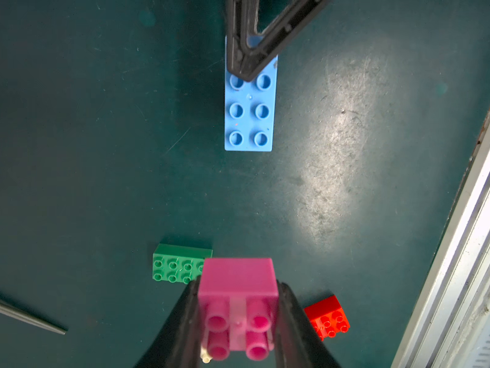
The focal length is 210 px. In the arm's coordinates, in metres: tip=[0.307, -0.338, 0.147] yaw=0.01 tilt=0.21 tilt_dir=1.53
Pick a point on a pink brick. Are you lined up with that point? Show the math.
Pink brick: pixel (237, 277)
Where the gripper would land: (240, 295)
Offset right in the image ≈ -0.001 m
Offset up in the image ≈ 0.014 m
Image right, in the arm's axes = (cos(yaw), sin(yaw)) = (cos(0.01), sin(0.01)) = (1.000, 0.010)
Image up, in the arm's axes = (-sin(yaw), cos(yaw)) = (-0.010, 1.000)
Move = offset right × image right + offset up × image up = -0.001 × (1.000, 0.010) + 0.014 × (-0.010, 1.000) = (-0.001, 0.014) m
Target = tip + move = (0.307, -0.338) + (-0.001, 0.014) = (0.306, -0.324) m
Length of the move = √((-0.001)² + 0.014²) = 0.014 m
Lined up (within 0.02 m)? 0.014 < 0.02, so yes
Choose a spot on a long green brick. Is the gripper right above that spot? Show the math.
Long green brick: pixel (177, 266)
Where the gripper would land: (240, 295)
Offset right in the image ≈ -0.068 m
Offset up in the image ≈ -0.069 m, after correcting for the viewing angle (in raw pixels, the point is above the landing spot)
Image right, in the arm's axes = (cos(yaw), sin(yaw)) = (cos(0.01), sin(0.01)) = (1.000, 0.010)
Image up, in the arm's axes = (-sin(yaw), cos(yaw)) = (-0.010, 1.000)
Move = offset right × image right + offset up × image up = -0.068 × (1.000, 0.010) + (-0.069) × (-0.010, 1.000) = (-0.067, -0.070) m
Target = tip + move = (0.307, -0.338) + (-0.067, -0.070) = (0.240, -0.408) m
Length of the move = √((-0.067)² + (-0.070)²) = 0.097 m
Lined up (within 0.02 m)? 0.097 ≥ 0.02, so no
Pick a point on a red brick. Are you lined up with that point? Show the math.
Red brick: pixel (327, 317)
Where the gripper would land: (240, 295)
Offset right in the image ≈ 0.107 m
Offset up in the image ≈ -0.143 m
Image right, in the arm's axes = (cos(yaw), sin(yaw)) = (cos(0.01), sin(0.01)) = (1.000, 0.010)
Image up, in the arm's axes = (-sin(yaw), cos(yaw)) = (-0.010, 1.000)
Move = offset right × image right + offset up × image up = 0.107 × (1.000, 0.010) + (-0.143) × (-0.010, 1.000) = (0.108, -0.142) m
Target = tip + move = (0.307, -0.338) + (0.108, -0.142) = (0.415, -0.480) m
Length of the move = √(0.108² + (-0.142)²) = 0.178 m
Lined up (within 0.02 m)? 0.178 ≥ 0.02, so no
